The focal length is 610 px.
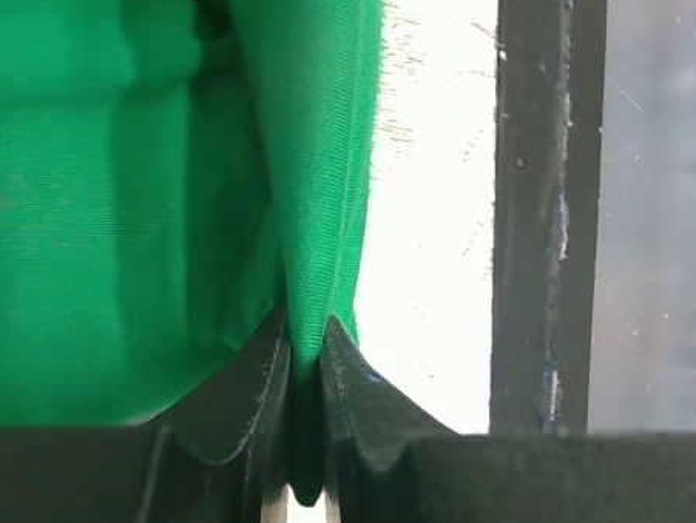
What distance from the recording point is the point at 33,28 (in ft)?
0.38

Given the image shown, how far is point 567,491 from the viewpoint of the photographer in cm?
3.3

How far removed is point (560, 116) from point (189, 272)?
0.24m

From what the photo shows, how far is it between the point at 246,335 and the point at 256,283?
0.047 ft

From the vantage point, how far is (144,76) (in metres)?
0.14

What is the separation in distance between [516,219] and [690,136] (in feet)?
1.10

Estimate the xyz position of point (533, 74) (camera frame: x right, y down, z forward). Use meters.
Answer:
(0.090, -0.091, 0.299)

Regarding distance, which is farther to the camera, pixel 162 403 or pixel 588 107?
pixel 588 107

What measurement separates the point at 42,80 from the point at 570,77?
0.28 m

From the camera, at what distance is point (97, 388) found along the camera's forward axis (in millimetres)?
137

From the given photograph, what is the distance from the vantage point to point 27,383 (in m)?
0.12

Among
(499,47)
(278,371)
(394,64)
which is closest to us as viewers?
(278,371)

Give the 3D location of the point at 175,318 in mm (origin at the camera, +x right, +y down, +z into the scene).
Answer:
(-44, 15, 153)

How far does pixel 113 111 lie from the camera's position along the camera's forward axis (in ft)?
0.44

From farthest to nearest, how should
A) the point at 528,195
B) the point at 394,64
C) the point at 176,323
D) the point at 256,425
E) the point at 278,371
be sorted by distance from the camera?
the point at 528,195, the point at 394,64, the point at 176,323, the point at 278,371, the point at 256,425

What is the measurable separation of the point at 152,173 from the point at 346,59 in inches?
2.11

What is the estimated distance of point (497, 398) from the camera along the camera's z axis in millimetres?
292

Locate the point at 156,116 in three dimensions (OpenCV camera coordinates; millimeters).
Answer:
(-46, -35, 143)

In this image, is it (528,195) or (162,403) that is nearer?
(162,403)

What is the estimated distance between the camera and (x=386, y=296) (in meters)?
0.22

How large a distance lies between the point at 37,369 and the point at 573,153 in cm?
29.7

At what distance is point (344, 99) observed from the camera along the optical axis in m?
0.14

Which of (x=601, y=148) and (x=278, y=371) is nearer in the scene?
(x=278, y=371)
